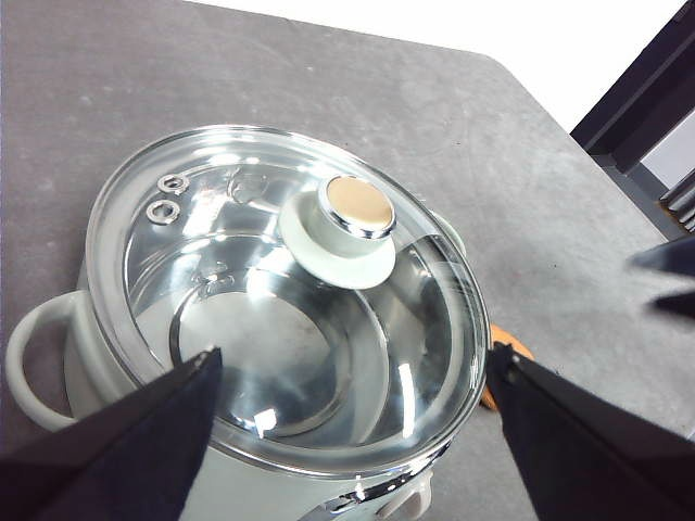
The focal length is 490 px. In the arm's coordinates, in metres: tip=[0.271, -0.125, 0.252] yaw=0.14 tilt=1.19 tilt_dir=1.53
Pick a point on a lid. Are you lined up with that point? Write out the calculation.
Lid: pixel (288, 293)
Where the gripper would land, going straight down: below the picture
Error right in the picture ≈ 0.022 m
Error up in the picture ≈ 0.179 m
Picture right, in the arm's axes = (cos(yaw), sin(yaw)) = (cos(0.14), sin(0.14)) = (0.990, 0.140)
Picture up, in the arm's axes = (-sin(yaw), cos(yaw)) = (-0.140, 0.990)
Move = error right × picture right + error up × picture up = 0.022 × (0.990, 0.140) + 0.179 × (-0.140, 0.990) = (-0.003, 0.180) m
Target = tip + move = (0.271, -0.125) + (-0.003, 0.180) = (0.268, 0.055) m
Distance to move = √((-0.003)² + 0.180²) = 0.180 m
Lined up (within 0.02 m)? 0.180 ≥ 0.02, so no
